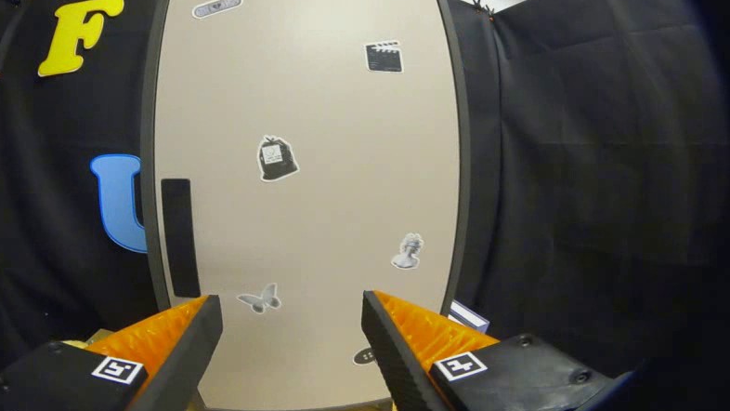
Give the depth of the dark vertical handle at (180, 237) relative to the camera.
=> approx. 27.5 cm
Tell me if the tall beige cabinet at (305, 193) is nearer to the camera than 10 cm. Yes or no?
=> no
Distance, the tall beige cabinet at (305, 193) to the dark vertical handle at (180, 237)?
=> approx. 14.4 cm
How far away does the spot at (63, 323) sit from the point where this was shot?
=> approx. 52.3 cm
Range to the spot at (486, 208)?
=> approx. 101.5 cm
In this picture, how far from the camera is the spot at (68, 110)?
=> approx. 47.9 cm
